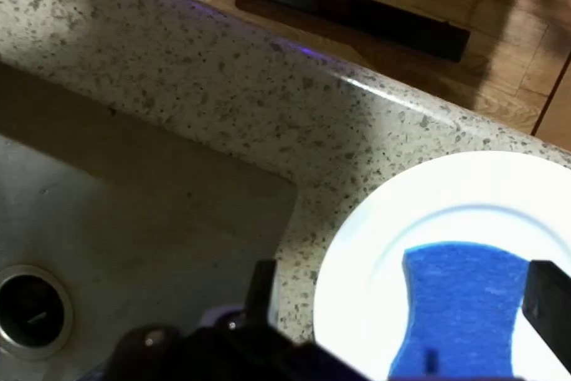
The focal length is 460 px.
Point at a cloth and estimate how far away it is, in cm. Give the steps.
Position in the image: (463, 305)
Endpoints: (408, 307), (514, 320)
Size in pixels = √((514 - 408)² + (320 - 307)²) = 107 px
Actual size ≈ 6.9 cm
Depth = focal length × actual size / size in pixels = 460 × 6.9 / 107 = 29.7 cm
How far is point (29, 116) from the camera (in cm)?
49.7
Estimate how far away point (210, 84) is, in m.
0.32
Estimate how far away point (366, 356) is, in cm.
31.6
